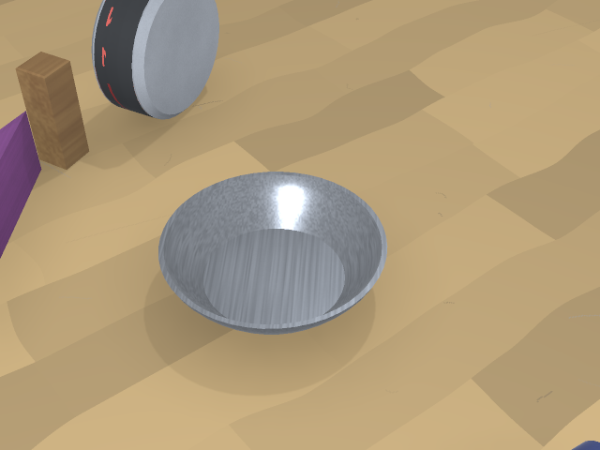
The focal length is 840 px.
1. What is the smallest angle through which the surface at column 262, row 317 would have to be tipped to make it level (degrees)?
0 deg
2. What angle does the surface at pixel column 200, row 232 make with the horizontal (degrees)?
51 deg
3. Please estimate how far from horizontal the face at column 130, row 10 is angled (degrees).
39 deg
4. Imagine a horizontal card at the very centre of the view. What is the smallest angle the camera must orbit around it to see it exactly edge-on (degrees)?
42 deg
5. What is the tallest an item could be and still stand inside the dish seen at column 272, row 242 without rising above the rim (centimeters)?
2.2 centimetres
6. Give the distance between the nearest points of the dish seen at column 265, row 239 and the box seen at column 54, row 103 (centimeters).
9.3 centimetres
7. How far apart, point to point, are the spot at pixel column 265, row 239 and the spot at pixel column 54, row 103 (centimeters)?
13.3 centimetres
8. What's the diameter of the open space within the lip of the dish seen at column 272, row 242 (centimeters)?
10.0 centimetres
